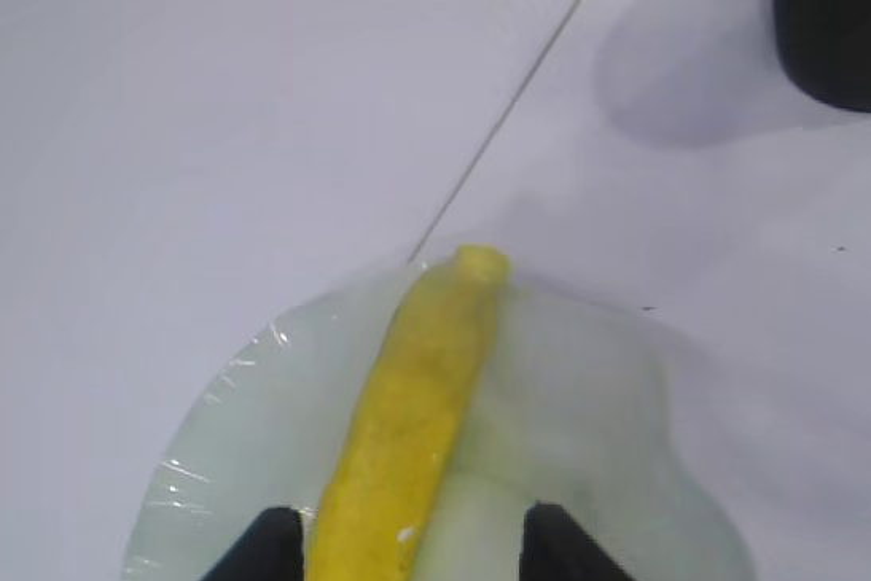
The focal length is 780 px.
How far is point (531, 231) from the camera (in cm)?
31.8
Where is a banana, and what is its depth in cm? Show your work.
Position in the image: (411, 400)
Edges: (329, 485), (430, 520)
Size in the image = sqrt((430 - 329)**2 + (520 - 485)**2) = 107 px
Physical size ~ 3.7 cm
Distance = focal length * physical size / size in the image = 780 * 3.7 / 107 = 27.0 cm
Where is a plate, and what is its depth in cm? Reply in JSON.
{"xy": [602, 432], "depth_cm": 27.6}
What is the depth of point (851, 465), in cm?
23.8
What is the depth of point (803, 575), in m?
0.235
